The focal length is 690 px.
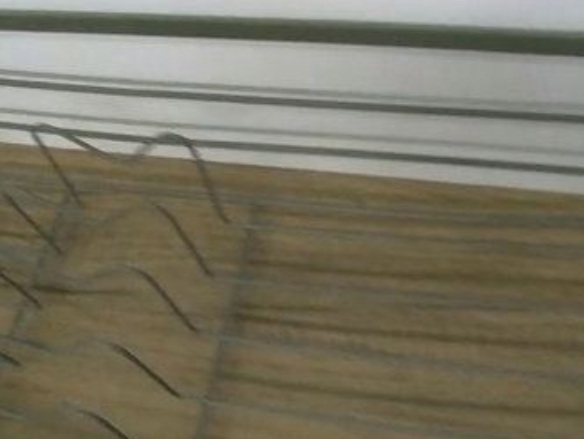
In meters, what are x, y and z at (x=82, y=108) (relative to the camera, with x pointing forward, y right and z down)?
(0.380, -0.115, -0.060)

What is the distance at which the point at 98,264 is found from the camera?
373 mm

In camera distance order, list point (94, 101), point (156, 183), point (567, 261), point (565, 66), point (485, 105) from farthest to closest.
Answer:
point (156, 183)
point (94, 101)
point (567, 261)
point (485, 105)
point (565, 66)

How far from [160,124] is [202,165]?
0.108ft

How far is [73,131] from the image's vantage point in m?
0.40

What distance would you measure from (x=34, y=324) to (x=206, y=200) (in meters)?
0.11

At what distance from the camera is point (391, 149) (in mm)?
351

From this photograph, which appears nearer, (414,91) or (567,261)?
(414,91)

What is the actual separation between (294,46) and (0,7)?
0.452ft

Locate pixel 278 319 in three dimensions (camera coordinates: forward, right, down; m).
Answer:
(0.339, -0.006, 0.049)

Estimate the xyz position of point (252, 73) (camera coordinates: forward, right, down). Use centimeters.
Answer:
(32.2, -1.8, -6.7)

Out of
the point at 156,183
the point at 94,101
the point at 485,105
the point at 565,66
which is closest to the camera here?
the point at 565,66

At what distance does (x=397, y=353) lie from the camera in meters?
0.32

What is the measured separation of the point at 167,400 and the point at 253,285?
70mm

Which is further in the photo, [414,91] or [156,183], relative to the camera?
[156,183]

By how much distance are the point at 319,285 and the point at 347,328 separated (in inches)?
1.07

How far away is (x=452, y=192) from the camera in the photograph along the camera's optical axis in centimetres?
36.0

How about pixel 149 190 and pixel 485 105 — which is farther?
pixel 149 190

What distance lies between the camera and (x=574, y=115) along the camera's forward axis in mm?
295

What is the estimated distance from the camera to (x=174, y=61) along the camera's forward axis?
32.5 centimetres

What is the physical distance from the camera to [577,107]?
294 mm

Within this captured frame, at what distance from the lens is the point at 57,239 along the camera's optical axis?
0.39m

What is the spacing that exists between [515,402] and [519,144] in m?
0.12
